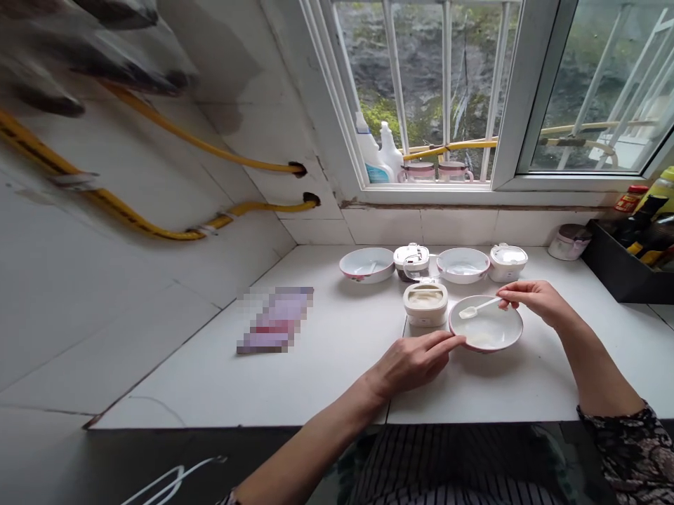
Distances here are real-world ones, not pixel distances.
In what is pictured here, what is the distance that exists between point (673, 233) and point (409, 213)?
55.8cm

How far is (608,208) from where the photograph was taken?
30.6cm

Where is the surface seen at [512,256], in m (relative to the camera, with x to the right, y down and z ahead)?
(0.327, 0.011, 0.352)

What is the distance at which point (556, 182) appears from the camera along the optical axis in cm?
37.3

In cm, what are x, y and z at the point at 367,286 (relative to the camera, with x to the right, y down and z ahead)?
(6.3, 10.3, 54.1)

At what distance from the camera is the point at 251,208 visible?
63.5 centimetres

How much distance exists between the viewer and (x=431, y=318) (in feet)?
1.142

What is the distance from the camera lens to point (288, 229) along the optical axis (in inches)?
28.75

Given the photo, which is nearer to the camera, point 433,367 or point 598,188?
point 433,367

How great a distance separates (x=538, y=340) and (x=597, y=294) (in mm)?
221

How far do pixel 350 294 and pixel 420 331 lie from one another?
215 millimetres

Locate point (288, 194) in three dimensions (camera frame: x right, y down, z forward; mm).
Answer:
(-100, -181, 636)

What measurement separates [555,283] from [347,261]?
499 mm

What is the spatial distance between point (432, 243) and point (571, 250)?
36.7cm

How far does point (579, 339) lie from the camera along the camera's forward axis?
17.5 centimetres

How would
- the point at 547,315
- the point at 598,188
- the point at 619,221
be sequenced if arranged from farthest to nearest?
1. the point at 598,188
2. the point at 619,221
3. the point at 547,315

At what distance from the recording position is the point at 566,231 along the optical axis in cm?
36.8

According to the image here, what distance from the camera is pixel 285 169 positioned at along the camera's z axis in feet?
1.859

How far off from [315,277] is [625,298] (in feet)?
2.298

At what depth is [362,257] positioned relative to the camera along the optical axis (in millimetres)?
570

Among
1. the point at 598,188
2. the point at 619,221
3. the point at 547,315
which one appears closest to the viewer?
the point at 547,315

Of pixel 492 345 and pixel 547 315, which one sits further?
pixel 492 345

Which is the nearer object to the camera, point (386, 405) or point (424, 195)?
point (386, 405)
